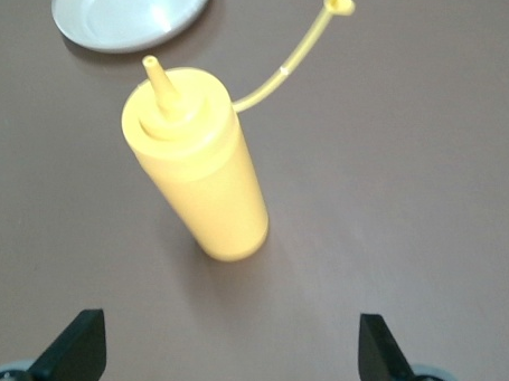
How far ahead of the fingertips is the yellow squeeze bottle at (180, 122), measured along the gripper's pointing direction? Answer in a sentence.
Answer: The remaining forward travel before the fingers are even with the yellow squeeze bottle at (180, 122) is 6.6cm.
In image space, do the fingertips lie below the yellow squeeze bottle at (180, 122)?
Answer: Yes.
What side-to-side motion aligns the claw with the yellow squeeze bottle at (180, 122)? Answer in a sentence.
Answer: Lining my fingers up with the yellow squeeze bottle at (180, 122) takes a sideways move of 3.1cm to the left.
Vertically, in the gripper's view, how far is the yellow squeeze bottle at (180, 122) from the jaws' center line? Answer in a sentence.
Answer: The vertical component of the yellow squeeze bottle at (180, 122)'s offset from the gripper axis, in the wrist image, is 7.5cm up.
